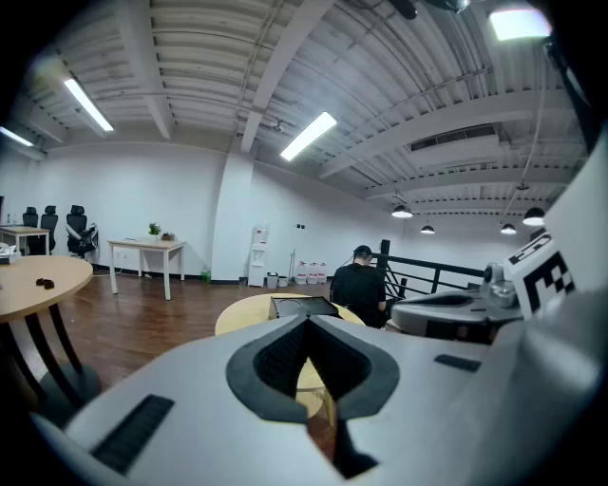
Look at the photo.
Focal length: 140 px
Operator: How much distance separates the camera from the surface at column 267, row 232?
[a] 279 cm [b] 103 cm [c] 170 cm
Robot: [a] 279 cm
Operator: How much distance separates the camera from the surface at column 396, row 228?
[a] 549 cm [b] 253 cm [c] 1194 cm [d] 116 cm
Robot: [a] 549 cm
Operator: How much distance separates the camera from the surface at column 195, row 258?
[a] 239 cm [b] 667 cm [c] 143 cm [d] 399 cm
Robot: [a] 239 cm
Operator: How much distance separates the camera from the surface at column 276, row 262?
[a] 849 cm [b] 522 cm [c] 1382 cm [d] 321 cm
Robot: [d] 321 cm
